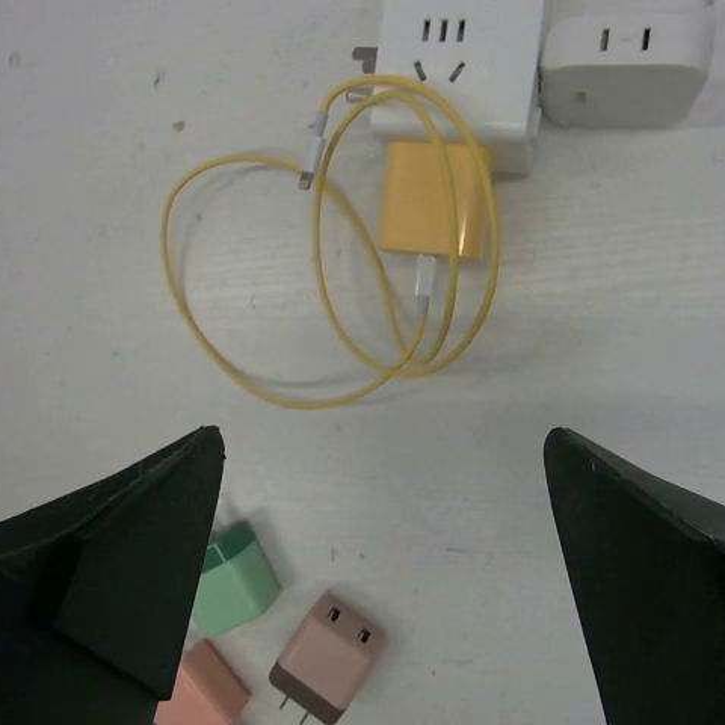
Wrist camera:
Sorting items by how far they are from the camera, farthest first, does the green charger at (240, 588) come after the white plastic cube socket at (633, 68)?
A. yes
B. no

B.

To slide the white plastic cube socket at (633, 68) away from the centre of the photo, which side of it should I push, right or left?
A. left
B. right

A.

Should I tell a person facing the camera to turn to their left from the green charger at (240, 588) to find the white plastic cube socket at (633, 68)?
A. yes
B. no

A.

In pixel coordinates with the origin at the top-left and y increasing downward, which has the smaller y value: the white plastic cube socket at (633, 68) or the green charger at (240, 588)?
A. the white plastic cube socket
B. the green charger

A.

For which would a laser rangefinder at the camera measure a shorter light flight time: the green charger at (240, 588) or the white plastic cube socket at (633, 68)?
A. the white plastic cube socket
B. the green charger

A.

